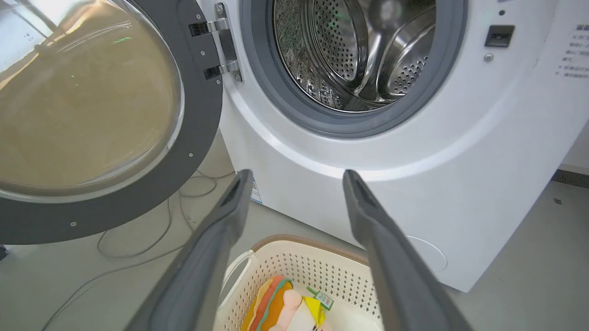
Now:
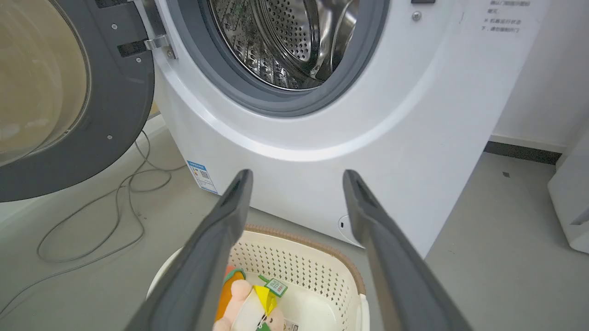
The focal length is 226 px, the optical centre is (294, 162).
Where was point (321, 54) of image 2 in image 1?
[366, 74]
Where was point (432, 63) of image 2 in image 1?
[502, 99]
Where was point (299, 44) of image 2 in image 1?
[344, 64]
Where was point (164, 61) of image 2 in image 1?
[230, 83]
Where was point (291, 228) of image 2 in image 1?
[334, 242]
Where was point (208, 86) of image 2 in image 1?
[269, 106]
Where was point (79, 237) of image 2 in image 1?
[135, 236]
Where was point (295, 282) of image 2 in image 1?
[341, 297]
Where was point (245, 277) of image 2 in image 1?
[293, 288]
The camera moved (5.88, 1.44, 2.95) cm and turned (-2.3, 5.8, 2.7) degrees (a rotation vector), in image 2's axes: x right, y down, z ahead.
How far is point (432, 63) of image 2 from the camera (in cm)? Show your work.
In image 1: (502, 99)
Lens distortion: too large to triangulate
Estimated depth ≈ 23.9 cm
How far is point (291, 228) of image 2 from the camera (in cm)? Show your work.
In image 1: (334, 242)
Lens distortion: small
Corrected for the turn = (334, 242) rotated by (2.3, -5.8, -2.7) degrees = (314, 230)
Disparity in x = 314 − 291 = 23 px
Pixels from centre = 314 − 294 = 20 px
Depth = (focal length × move right − pixels from centre × move ahead) ÷ disparity = (226 × 5.88 − 20 × 2.95) ÷ 23 = (1328.88 − 59) ÷ 23 = 1269.88 ÷ 23 = 55.2 cm
